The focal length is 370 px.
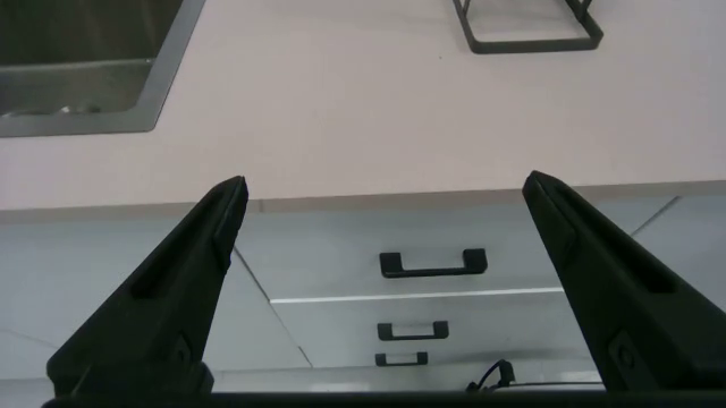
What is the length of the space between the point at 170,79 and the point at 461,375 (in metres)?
0.805

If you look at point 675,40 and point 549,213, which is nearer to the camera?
point 549,213

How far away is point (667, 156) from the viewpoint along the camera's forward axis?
0.265 metres

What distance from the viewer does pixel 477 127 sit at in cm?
28.2

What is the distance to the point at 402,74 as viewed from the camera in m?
0.318

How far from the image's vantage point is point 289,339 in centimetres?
60.3

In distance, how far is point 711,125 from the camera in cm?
28.7

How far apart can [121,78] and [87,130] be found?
41.1 cm

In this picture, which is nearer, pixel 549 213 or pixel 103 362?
pixel 103 362

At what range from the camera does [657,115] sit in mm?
292

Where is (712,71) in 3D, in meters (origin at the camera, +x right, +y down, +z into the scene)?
(0.312, -0.121, 0.326)

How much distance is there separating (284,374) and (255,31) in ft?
2.409

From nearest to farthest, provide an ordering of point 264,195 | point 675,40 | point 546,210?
point 546,210, point 264,195, point 675,40

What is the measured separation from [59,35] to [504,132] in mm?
713

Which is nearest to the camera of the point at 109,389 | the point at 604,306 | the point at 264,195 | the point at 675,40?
the point at 109,389

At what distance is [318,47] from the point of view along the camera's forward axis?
1.125ft

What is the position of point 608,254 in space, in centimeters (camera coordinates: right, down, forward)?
(6.2, 1.1, 9.2)

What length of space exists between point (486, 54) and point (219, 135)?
0.240 meters

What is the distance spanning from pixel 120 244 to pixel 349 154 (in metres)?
0.212

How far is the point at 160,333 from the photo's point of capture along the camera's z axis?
0.240 feet

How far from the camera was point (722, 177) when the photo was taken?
0.832 ft

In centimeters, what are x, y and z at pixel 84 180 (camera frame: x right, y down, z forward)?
(-19.6, -2.0, 26.1)

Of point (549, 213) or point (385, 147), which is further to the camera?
point (385, 147)
